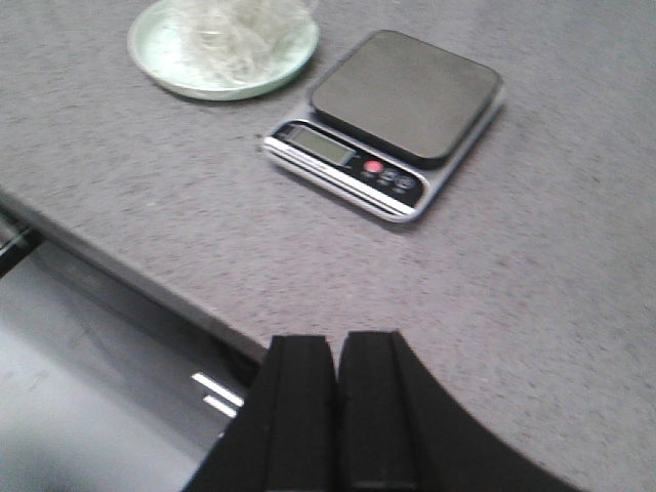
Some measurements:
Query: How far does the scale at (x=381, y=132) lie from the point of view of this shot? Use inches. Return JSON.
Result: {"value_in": 16.3}
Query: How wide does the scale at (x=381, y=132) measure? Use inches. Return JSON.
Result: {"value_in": 5.6}
